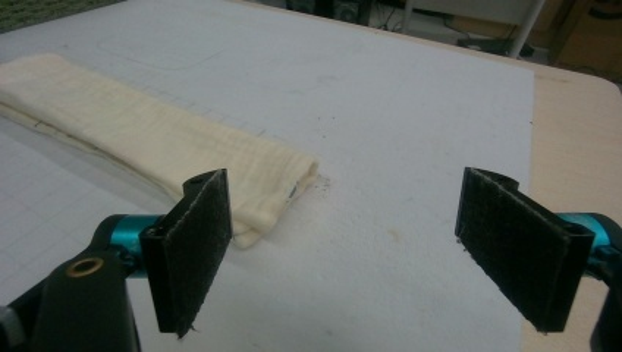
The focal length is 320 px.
- Depth estimate for the cloth located at 147,138, please. Answer in metres. (Use "null" if it's out of view.)
= 0.230
- Give me the range from the camera to point 34,229. Answer in metres.
= 0.185
